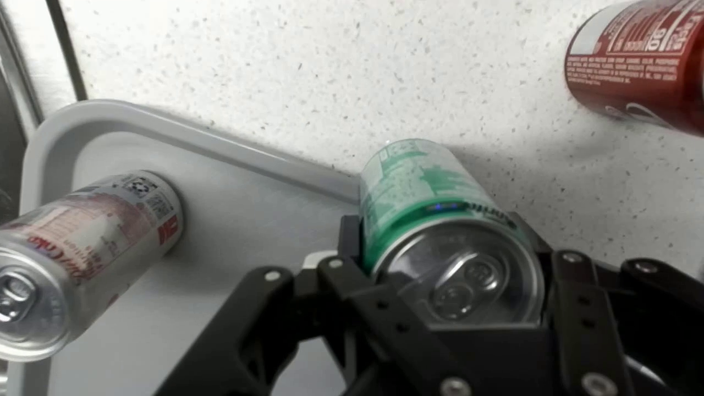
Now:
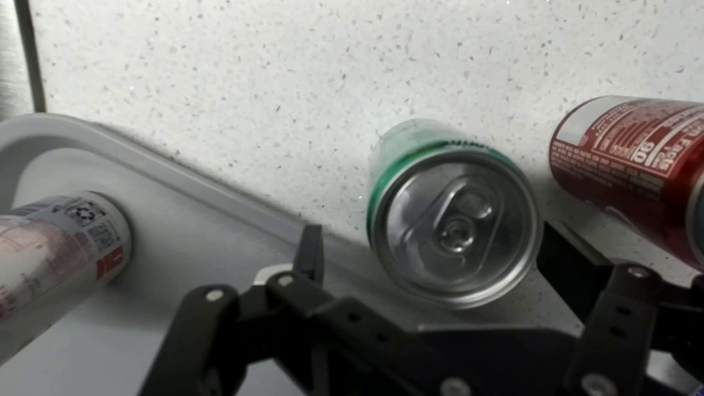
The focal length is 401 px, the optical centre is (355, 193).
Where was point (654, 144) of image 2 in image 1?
[666, 29]
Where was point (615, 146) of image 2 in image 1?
[628, 43]
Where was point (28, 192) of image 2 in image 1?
[84, 175]
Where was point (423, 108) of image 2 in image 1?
[437, 44]
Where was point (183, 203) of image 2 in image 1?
[225, 169]
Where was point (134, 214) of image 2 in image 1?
[181, 186]
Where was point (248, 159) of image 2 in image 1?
[278, 120]
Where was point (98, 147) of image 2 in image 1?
[142, 124]
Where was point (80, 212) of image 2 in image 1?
[136, 186]
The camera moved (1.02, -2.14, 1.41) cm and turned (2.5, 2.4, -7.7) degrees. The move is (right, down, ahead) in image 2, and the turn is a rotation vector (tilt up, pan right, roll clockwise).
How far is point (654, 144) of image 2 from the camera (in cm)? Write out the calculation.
Same point in image 1: (666, 29)
Lens distortion: small
Corrected for the turn = (666, 29) rotated by (-2.5, -2.4, 7.7) degrees = (653, 94)
Disparity in y = 94 - 144 = -50 px
Pixels from centre = 94 - 193 = -99 px
Depth = (focal length * move down - pixels from centre * move ahead) / disparity = (401 * (-2.14) - (-99) * 1.41) / (-50) = (-858.14 - (-139.59)) / (-50) = -718.55 / (-50) = 14.4 cm
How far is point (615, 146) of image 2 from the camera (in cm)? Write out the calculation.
Same point in image 1: (628, 43)
Lens distortion: small
Corrected for the turn = (628, 43) rotated by (-2.5, -2.4, 7.7) degrees = (616, 101)
Disparity in y = 101 - 146 = -45 px
Pixels from centre = 101 - 193 = -92 px
Depth = (focal length * move down - pixels from centre * move ahead) / disparity = (401 * (-2.14) - (-92) * 1.41) / (-45) = (-858.14 - (-129.72)) / (-45) = -728.42 / (-45) = 16.2 cm
